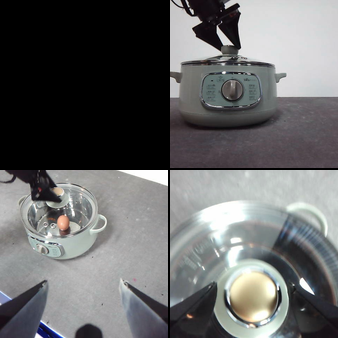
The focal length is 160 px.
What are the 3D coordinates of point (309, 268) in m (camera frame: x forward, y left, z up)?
(0.226, -0.079, -0.020)

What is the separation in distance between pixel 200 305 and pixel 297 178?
402mm

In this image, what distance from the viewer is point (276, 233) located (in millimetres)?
227

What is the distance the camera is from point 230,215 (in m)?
0.21

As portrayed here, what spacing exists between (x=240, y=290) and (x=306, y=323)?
52mm

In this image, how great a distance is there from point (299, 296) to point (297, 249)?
0.425ft

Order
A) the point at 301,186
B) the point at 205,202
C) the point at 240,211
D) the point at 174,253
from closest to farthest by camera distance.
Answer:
the point at 174,253
the point at 240,211
the point at 205,202
the point at 301,186

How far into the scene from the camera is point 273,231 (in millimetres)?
226

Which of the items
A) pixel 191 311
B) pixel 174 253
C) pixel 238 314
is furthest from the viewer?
pixel 174 253

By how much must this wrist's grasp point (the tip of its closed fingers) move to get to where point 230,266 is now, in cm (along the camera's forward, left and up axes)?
(0.5, 1.8, 1.6)

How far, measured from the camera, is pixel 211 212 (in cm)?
20.5

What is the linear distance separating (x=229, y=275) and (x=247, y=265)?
17 millimetres

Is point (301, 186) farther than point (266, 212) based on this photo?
Yes

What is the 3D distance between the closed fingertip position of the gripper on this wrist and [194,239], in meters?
0.11

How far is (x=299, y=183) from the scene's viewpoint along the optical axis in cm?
39.9

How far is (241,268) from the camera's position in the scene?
128 mm

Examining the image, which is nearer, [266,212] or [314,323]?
[314,323]

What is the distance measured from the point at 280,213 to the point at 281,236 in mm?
32

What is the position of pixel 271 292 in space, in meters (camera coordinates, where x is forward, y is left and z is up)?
(0.124, -0.013, -0.030)

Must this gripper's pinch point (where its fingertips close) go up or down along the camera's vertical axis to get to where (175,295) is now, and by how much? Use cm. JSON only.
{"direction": "down", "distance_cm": 2.5}

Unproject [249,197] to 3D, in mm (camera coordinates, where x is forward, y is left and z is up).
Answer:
(379, 11, 135)

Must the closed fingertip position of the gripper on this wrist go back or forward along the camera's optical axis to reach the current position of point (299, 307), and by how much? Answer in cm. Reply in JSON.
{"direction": "back", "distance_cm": 2.5}

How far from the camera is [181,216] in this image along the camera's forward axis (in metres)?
0.35

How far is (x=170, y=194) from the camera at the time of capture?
0.37 meters

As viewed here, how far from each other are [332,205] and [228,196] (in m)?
0.25
